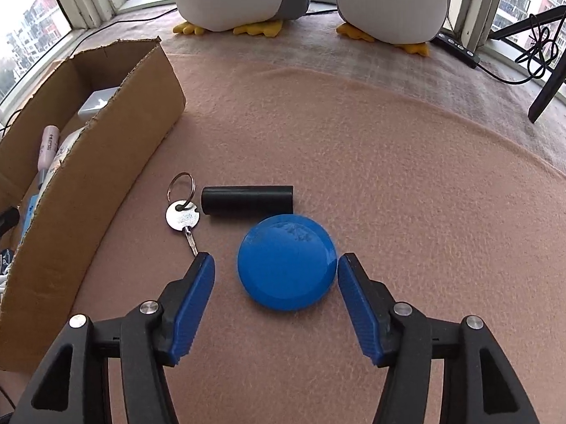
If the robot picked up the cardboard box at pixel (106, 167), it would carry it to the black cylinder by moving it to the right in the frame.
For horizontal centring in the image, the key has to move to the right.
To reach the blue disc, the cardboard box at pixel (106, 167) would have to move horizontally in the image, toward the right.
The way the cardboard box at pixel (106, 167) must go, vertically in the frame, to land at the blue disc is down.
